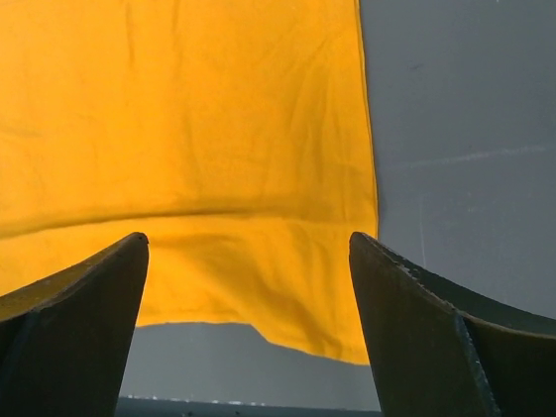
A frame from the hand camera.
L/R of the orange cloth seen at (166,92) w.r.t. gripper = left
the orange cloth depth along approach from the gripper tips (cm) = 18.6
